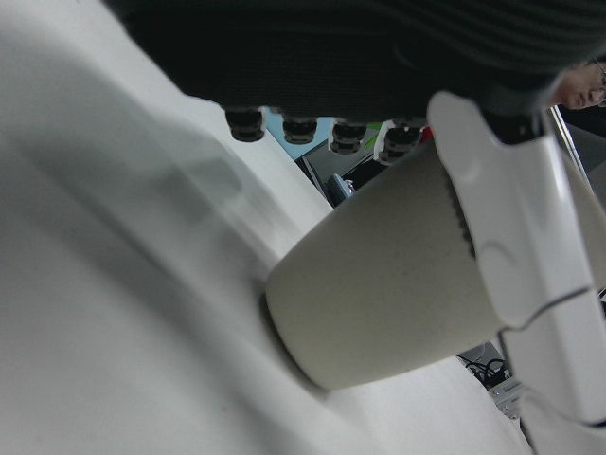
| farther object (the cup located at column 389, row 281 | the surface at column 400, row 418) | The surface at column 400, row 418 |
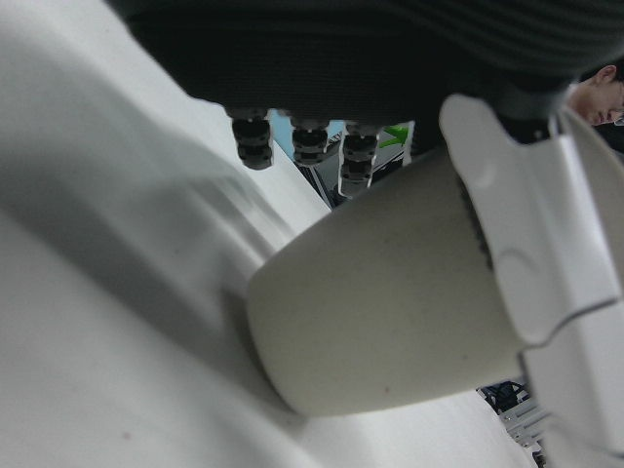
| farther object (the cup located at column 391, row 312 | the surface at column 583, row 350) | The cup located at column 391, row 312 |
